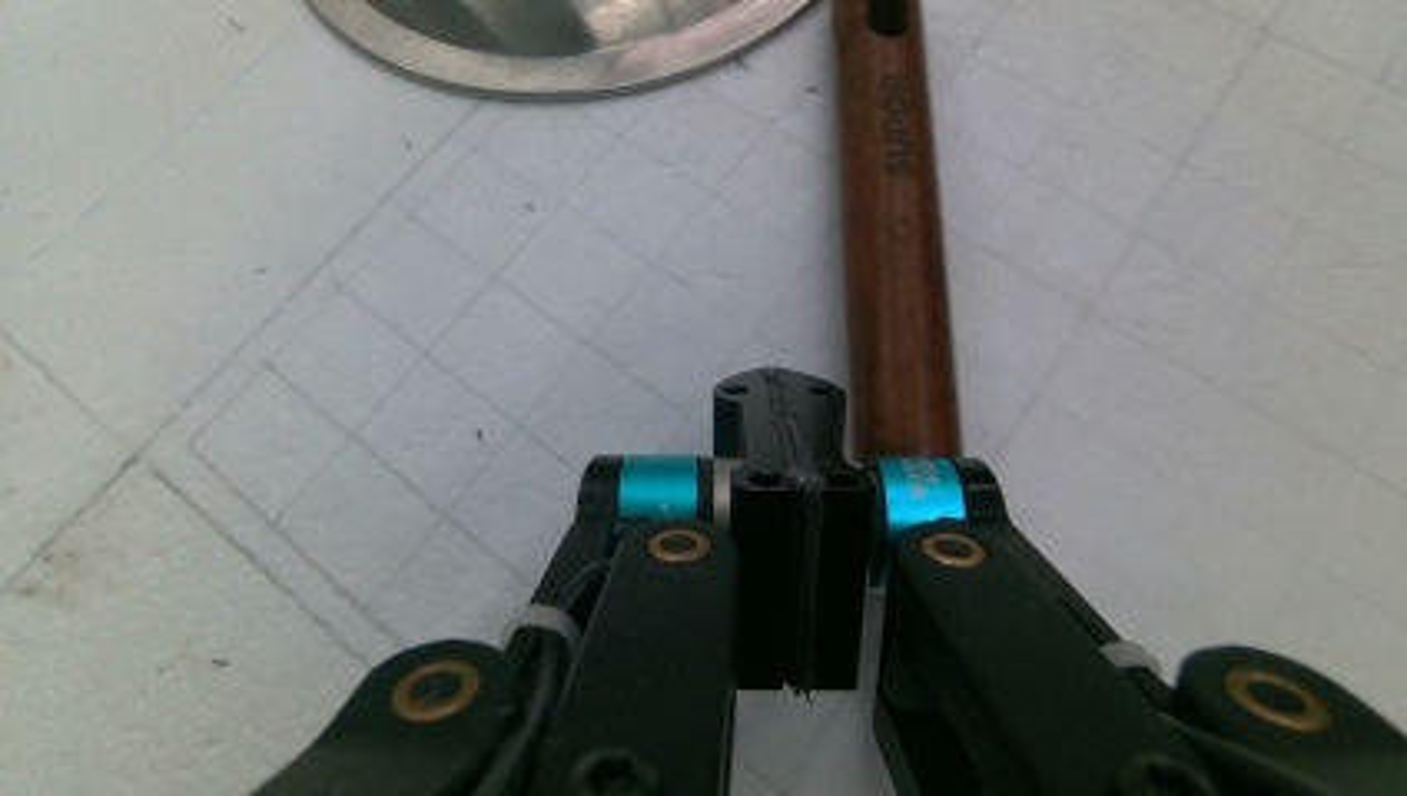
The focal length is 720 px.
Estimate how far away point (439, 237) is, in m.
0.142
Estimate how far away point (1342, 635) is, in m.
0.112
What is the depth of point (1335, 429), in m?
0.122
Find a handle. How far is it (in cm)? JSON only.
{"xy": [897, 250], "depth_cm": 12.6}
